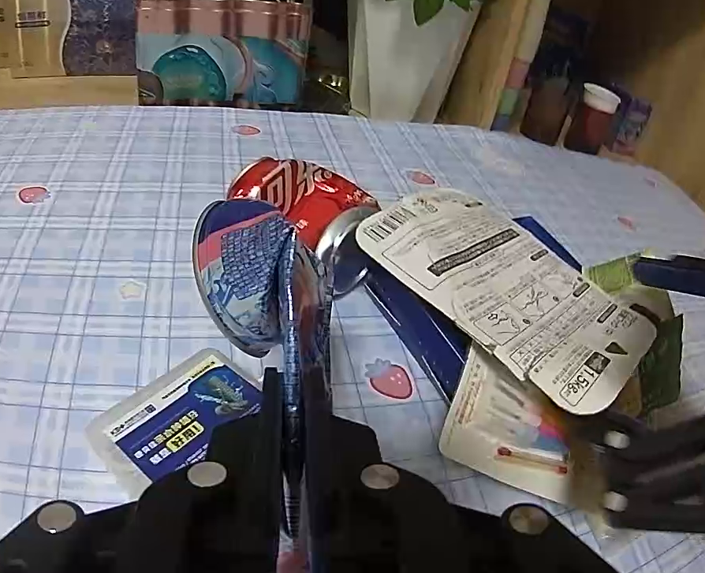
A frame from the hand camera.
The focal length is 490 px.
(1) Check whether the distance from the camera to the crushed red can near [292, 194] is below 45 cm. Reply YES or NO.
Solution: YES
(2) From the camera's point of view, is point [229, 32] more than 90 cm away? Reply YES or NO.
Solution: NO
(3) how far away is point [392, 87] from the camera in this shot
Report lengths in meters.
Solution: 0.575 m
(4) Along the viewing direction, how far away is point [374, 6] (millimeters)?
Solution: 504 mm
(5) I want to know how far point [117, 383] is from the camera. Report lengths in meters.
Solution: 0.230 m
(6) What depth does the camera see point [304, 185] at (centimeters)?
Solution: 32.2 cm
